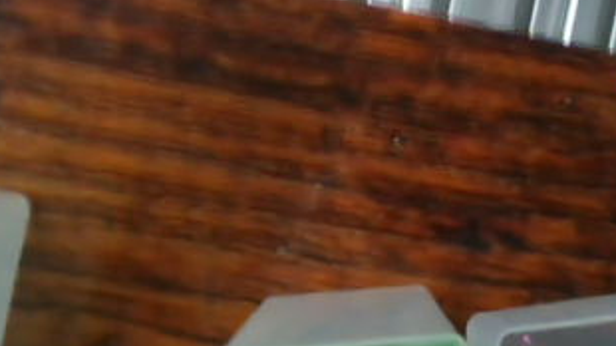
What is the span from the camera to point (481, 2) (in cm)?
42.4

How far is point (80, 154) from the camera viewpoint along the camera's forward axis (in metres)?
0.436

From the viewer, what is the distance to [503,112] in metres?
0.424

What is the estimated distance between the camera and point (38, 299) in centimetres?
44.0

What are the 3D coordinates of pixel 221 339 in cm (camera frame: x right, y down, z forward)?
(-4.0, 7.9, 43.6)

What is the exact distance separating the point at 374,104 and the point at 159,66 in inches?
4.00

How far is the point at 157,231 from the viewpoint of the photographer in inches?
17.16

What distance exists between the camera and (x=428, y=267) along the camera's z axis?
0.429 metres

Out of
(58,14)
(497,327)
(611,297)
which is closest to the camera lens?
(497,327)

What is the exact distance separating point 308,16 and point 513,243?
14.6 cm

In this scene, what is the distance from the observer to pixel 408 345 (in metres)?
0.297

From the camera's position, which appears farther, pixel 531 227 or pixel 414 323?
pixel 531 227

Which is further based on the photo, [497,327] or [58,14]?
[58,14]

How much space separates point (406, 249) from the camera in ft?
1.408

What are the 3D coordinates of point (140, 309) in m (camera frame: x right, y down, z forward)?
(-0.078, 0.064, 0.438)

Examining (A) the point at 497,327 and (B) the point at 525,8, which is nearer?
(A) the point at 497,327

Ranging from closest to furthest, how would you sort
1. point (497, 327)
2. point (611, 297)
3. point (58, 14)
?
point (497, 327), point (611, 297), point (58, 14)

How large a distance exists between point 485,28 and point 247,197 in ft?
0.458

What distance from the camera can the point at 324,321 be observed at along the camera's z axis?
348 millimetres

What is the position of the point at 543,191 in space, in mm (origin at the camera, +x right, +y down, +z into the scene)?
(113, 9, 424)

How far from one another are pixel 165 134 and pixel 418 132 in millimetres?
119

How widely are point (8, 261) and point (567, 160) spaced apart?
0.261 m

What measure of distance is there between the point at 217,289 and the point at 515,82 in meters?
0.173
